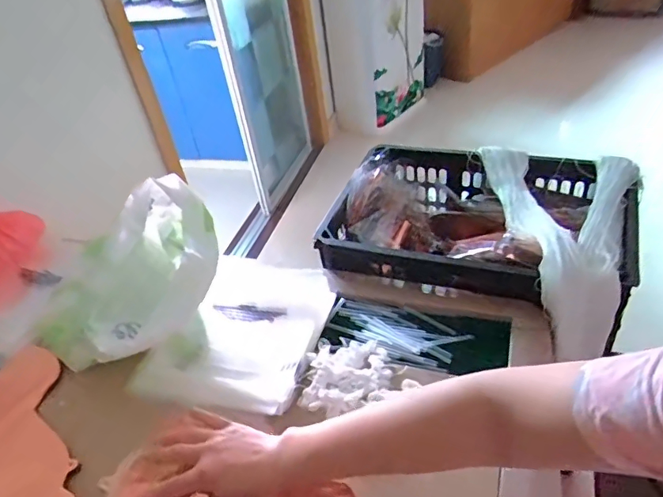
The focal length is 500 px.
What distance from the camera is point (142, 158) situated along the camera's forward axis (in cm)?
141.9

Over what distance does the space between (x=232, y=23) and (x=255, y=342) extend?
1670 mm

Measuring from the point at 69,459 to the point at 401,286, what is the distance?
475mm

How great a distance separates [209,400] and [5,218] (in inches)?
21.27

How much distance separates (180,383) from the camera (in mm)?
621

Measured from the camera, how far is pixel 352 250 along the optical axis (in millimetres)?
762

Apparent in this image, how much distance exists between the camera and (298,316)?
0.68 metres

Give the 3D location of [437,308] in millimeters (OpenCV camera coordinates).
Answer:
(146, 83, 689)

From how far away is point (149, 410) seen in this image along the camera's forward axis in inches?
23.69

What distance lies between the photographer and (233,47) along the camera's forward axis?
1955 millimetres

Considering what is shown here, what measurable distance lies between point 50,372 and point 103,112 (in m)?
0.88

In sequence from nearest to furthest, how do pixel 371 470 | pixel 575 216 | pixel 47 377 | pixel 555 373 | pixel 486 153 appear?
pixel 555 373 → pixel 371 470 → pixel 47 377 → pixel 575 216 → pixel 486 153

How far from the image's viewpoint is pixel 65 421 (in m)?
0.61

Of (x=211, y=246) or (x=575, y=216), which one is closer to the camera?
(x=211, y=246)

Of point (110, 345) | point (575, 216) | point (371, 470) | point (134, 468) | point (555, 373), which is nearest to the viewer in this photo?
point (555, 373)

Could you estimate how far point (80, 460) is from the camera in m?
0.56

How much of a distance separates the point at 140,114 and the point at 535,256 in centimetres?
112.1

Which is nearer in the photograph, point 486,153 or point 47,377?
point 47,377

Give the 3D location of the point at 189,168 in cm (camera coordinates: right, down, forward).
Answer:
(-70.5, -39.9, 247.2)

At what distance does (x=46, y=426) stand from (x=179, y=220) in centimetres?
30.4

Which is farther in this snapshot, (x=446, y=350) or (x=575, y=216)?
(x=575, y=216)

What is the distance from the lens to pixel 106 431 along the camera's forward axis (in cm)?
58.4

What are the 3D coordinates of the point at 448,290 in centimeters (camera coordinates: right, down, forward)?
(16.9, 6.1, 72.1)
